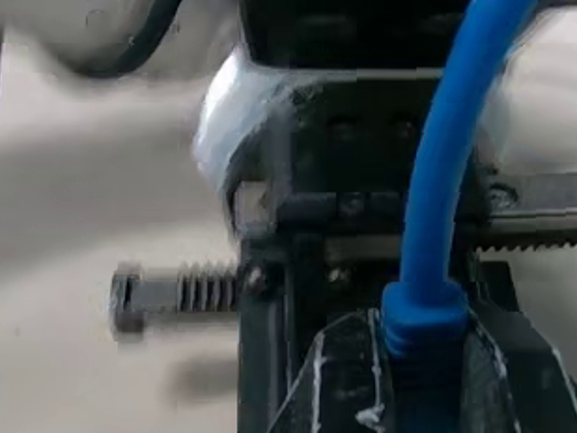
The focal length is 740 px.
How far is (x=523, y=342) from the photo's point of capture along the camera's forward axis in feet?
0.247

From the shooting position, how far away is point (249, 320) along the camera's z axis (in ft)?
0.421

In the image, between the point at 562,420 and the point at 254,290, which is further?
the point at 254,290

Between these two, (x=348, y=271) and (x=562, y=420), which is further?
(x=348, y=271)

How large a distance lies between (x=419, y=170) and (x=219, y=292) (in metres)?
0.078

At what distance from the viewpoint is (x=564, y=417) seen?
6.7cm

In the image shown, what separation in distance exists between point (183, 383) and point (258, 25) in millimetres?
84

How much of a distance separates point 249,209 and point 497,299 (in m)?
0.048

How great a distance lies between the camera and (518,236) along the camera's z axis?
4.94 inches

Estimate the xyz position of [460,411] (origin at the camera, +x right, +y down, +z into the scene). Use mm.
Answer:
(20, 22, 81)

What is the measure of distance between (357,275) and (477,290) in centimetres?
2.0

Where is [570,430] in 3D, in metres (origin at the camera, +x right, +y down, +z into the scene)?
(0.026, 0.020, 0.065)

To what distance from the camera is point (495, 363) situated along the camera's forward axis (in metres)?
0.073

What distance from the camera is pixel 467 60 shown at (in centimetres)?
6.8

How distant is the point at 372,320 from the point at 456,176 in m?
0.020

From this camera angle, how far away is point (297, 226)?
4.66 inches

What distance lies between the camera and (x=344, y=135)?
0.120m

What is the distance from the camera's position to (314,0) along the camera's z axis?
0.102 m

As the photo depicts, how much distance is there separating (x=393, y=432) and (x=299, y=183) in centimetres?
5.7

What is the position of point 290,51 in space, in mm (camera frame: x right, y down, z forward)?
(1, -26, 117)
